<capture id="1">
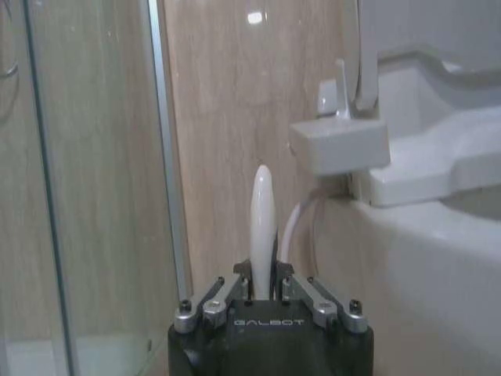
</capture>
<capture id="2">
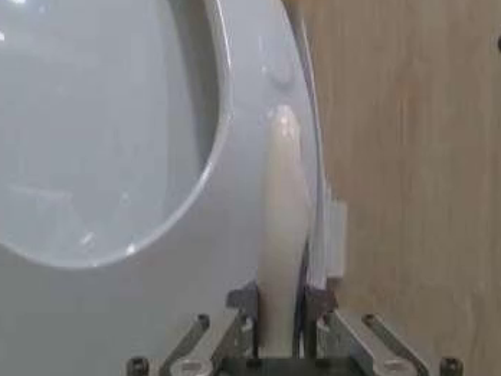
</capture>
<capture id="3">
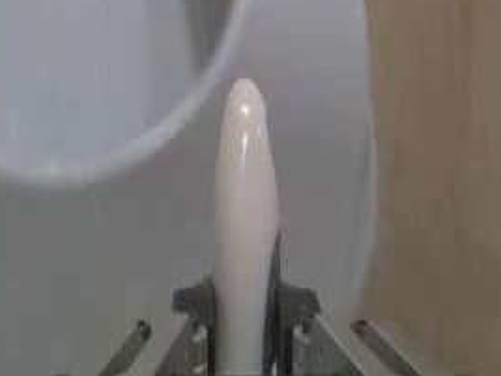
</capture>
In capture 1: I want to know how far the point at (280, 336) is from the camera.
112 mm
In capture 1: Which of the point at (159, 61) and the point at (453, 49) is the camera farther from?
The point at (159, 61)
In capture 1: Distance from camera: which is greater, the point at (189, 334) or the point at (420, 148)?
The point at (420, 148)
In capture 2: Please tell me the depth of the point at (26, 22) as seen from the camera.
341 mm
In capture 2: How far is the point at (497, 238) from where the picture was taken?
536 mm
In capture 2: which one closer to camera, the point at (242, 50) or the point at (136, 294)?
The point at (136, 294)
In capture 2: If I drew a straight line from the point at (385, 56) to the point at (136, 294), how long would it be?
514 mm
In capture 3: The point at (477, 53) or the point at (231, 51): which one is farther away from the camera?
The point at (477, 53)
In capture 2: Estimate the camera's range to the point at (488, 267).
540 mm
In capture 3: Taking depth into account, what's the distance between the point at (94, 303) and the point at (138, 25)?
133 mm
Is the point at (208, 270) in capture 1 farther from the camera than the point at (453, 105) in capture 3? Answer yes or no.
Yes
